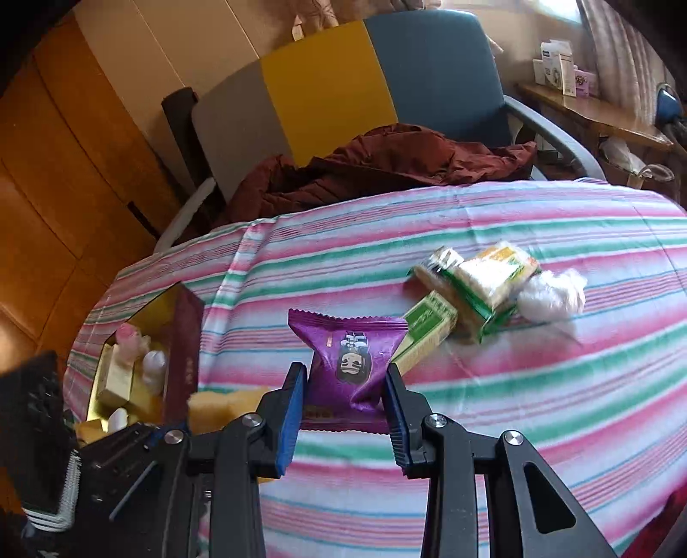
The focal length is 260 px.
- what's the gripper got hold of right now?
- a shiny purple packet
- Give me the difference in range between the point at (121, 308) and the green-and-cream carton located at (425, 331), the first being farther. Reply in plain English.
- Close to 33.2 centimetres.
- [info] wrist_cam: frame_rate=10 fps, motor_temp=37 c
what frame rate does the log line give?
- 10 fps
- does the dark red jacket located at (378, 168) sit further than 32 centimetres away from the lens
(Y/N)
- Y
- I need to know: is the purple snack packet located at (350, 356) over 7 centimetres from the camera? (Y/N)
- Y
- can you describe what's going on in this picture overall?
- a black gripper is holding a shiny purple packet over a table with a striped pink, green and white cloth. other packets, a small carton, a crumpled white item and an open box are on the table. behind it there's a chair with grey, yellow and blue panels and a dark red garment draped on it.
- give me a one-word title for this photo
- snacktime
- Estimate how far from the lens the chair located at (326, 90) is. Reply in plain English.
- Estimated at 63.8 centimetres.
